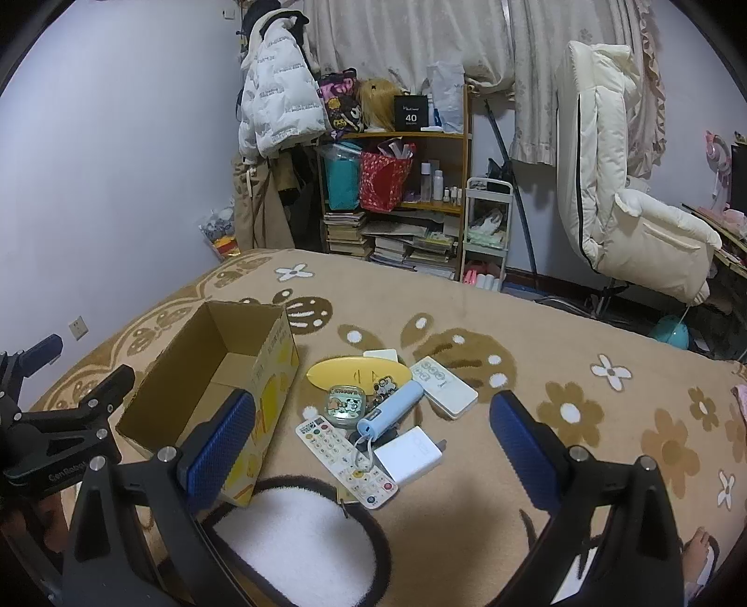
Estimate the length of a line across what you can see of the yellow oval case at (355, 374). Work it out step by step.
Real size ≈ 14.0 cm
Opposite edges: (309, 369), (408, 380)
Size in the image = sqrt((408 - 309)^2 + (380 - 369)^2) = 100 px
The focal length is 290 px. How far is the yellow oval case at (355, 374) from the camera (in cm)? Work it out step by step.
Distance from the camera = focal length * real size / size in the image = 290 * 14.0 / 100 = 40.6 cm
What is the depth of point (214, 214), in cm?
133.5
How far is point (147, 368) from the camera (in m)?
0.42
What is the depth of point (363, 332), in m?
0.49
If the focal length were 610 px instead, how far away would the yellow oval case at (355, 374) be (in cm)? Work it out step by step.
Distance from the camera = focal length * real size / size in the image = 610 * 14.0 / 100 = 85.4 cm
